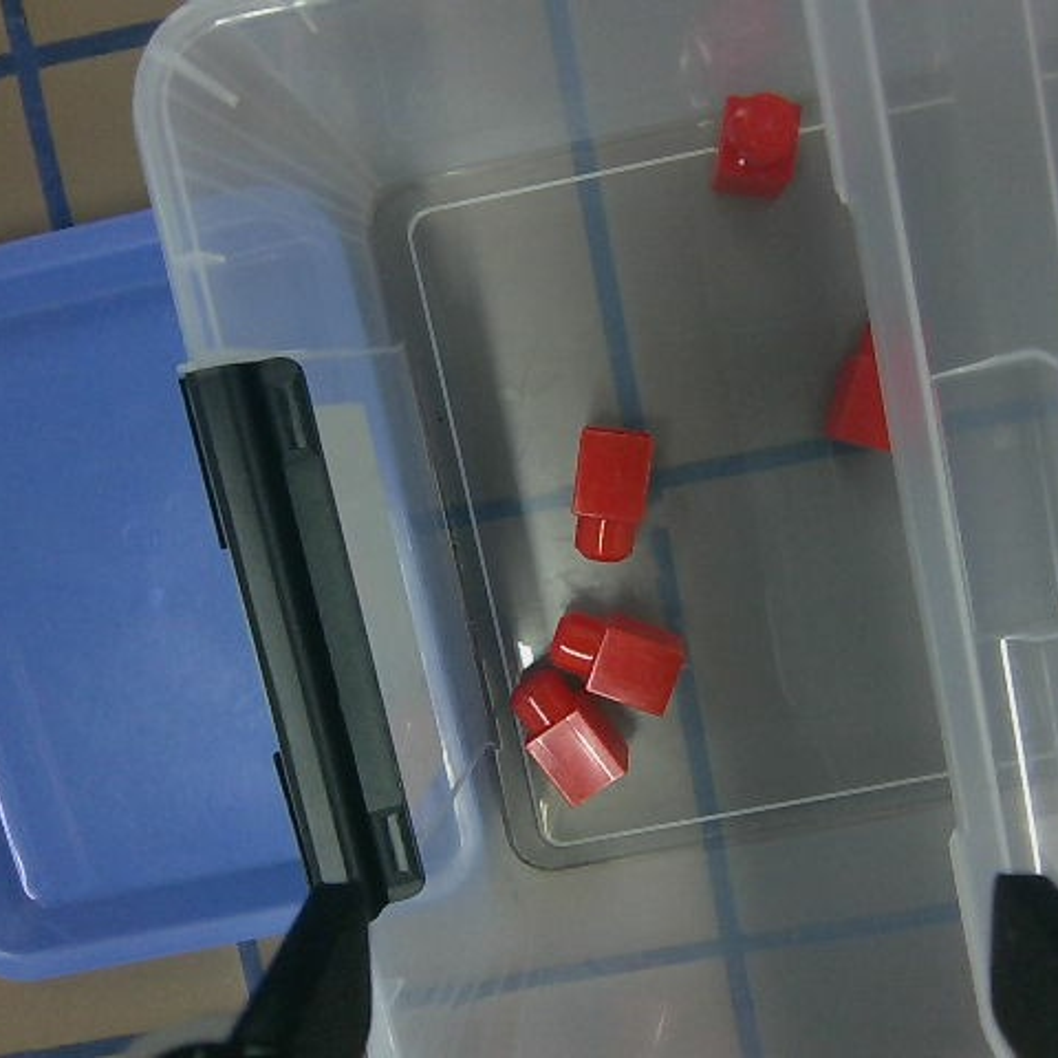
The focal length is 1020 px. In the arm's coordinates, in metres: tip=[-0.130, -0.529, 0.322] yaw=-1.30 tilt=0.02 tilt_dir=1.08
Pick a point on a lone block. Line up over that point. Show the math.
Lone block: pixel (611, 492)
Going straight down, the gripper lands at: (638, 590)
Offset right in the image: about -0.011 m
Offset up in the image: about 0.049 m
Image right, in the arm's axes = (cos(yaw), sin(yaw)) = (cos(-1.30), sin(-1.30)) = (0.267, -0.964)
Image up, in the arm's axes = (-sin(yaw), cos(yaw)) = (0.964, 0.267)
Move = offset right * image right + offset up * image up = -0.011 * (0.267, -0.964) + 0.049 * (0.964, 0.267) = (0.044, 0.024) m
Goal = tip + move = (-0.130, -0.529) + (0.044, 0.024) = (-0.086, -0.505) m
Length of the move = sqrt(0.044^2 + 0.024^2) = 0.050 m
Lined up already (within 0.02 m)? 0.050 >= 0.02, so no
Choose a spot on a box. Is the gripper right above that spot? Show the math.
Box: pixel (283, 100)
Going straight down, the gripper lands at: (638, 590)
Offset right in the image: about -0.115 m
Offset up in the image: about 0.183 m
Image right, in the arm's axes = (cos(yaw), sin(yaw)) = (cos(-1.30), sin(-1.30)) = (0.267, -0.964)
Image up, in the arm's axes = (-sin(yaw), cos(yaw)) = (0.964, 0.267)
Move = offset right * image right + offset up * image up = -0.115 * (0.267, -0.964) + 0.183 * (0.964, 0.267) = (0.146, 0.160) m
Goal = tip + move = (-0.130, -0.529) + (0.146, 0.160) = (0.016, -0.369) m
Length of the move = sqrt(0.146^2 + 0.160^2) = 0.217 m
Lined up (within 0.02 m)? 0.217 >= 0.02, so no
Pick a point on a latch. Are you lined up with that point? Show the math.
Latch: pixel (305, 640)
Going straight down, the gripper lands at: (638, 590)
Offset right in the image: about -0.102 m
Offset up in the image: about 0.013 m, after correcting for the viewing angle (in raw pixels, the point is below the landing spot)
Image right, in the arm's axes = (cos(yaw), sin(yaw)) = (cos(-1.30), sin(-1.30)) = (0.267, -0.964)
Image up, in the arm's axes = (-sin(yaw), cos(yaw)) = (0.964, 0.267)
Move = offset right * image right + offset up * image up = -0.102 * (0.267, -0.964) + 0.013 * (0.964, 0.267) = (-0.015, 0.102) m
Goal = tip + move = (-0.130, -0.529) + (-0.015, 0.102) = (-0.145, -0.427) m
Length of the move = sqrt((-0.015)^2 + 0.102^2) = 0.103 m
Lined up (within 0.02 m)? 0.103 >= 0.02, so no
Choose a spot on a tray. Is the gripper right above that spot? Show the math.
Tray: pixel (38, 664)
Going straight down, the gripper lands at: (638, 590)
Offset right in the image: about -0.286 m
Offset up in the image: about -0.032 m
Image right, in the arm's axes = (cos(yaw), sin(yaw)) = (cos(-1.30), sin(-1.30)) = (0.267, -0.964)
Image up, in the arm's axes = (-sin(yaw), cos(yaw)) = (0.964, 0.267)
Move = offset right * image right + offset up * image up = -0.286 * (0.267, -0.964) + (-0.032) * (0.964, 0.267) = (-0.107, 0.267) m
Goal = tip + move = (-0.130, -0.529) + (-0.107, 0.267) = (-0.237, -0.262) m
Length of the move = sqrt((-0.107)^2 + 0.267^2) = 0.288 m
Lined up (within 0.02 m)? 0.288 >= 0.02, so no
